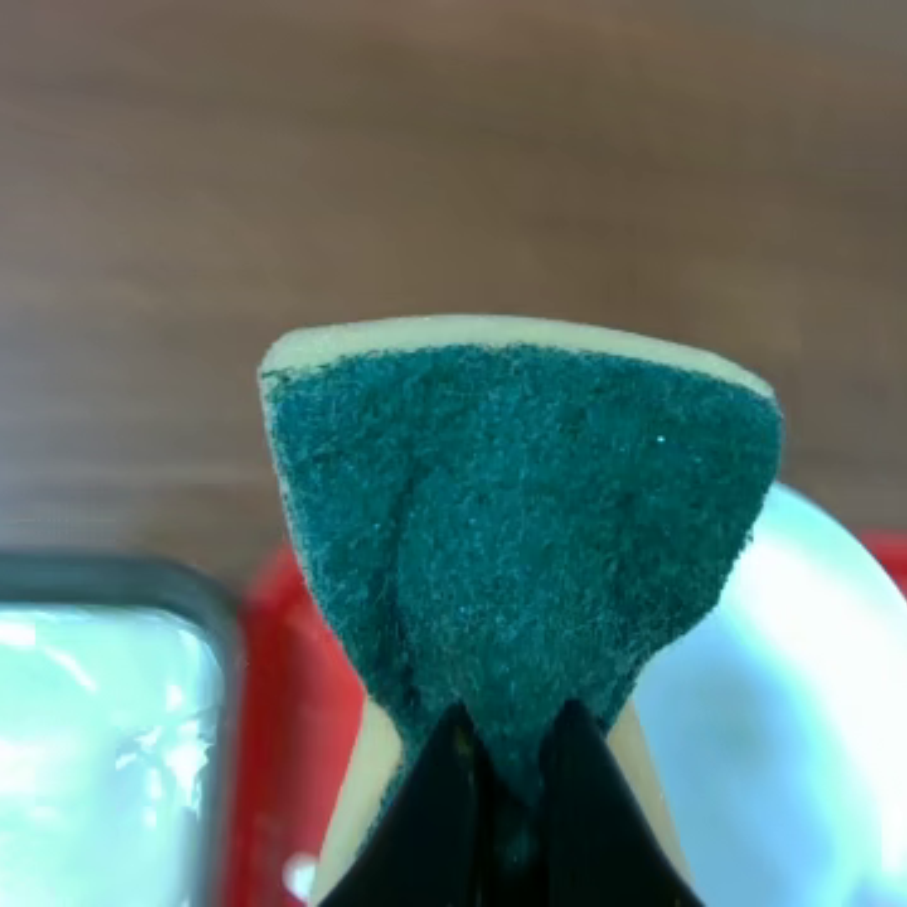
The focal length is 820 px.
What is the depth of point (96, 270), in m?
0.28
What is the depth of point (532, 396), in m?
0.08
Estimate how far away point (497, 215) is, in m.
0.33
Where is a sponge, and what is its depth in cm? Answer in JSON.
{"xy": [527, 462], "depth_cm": 8.5}
